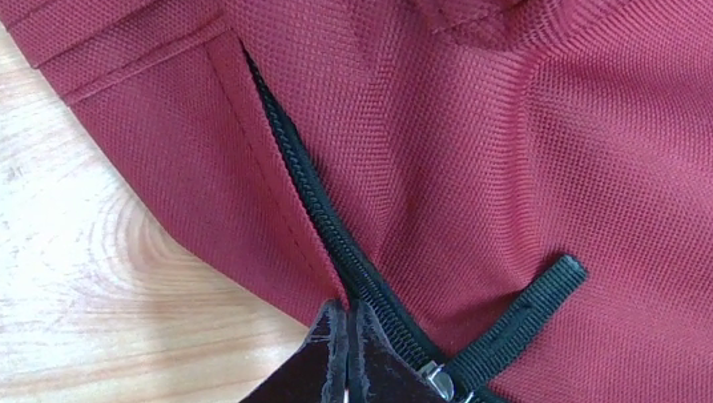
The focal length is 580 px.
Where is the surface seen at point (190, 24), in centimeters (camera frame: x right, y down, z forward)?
(-4.2, -4.4, 14.7)

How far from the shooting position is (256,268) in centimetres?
16.0

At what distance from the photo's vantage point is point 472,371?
154 millimetres

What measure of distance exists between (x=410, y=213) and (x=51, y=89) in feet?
0.333

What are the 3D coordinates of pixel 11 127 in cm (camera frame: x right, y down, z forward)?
(-9.0, -1.9, 15.0)

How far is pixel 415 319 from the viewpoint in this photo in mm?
163

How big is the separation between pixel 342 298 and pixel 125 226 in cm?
6.6

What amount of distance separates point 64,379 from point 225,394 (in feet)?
0.150

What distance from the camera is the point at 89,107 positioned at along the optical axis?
0.498ft

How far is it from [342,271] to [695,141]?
105 millimetres

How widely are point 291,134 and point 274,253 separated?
3.3cm

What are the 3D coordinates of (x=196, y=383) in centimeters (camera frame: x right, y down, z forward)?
(-4.8, 5.5, 16.9)

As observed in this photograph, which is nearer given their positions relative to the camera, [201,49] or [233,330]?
[201,49]

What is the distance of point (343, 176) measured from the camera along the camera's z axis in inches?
6.11

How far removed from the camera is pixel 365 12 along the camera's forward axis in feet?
0.489

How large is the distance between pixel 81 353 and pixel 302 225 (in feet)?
0.242

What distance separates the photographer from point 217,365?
0.171 meters

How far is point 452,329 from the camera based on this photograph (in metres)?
0.164

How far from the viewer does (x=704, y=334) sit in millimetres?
165
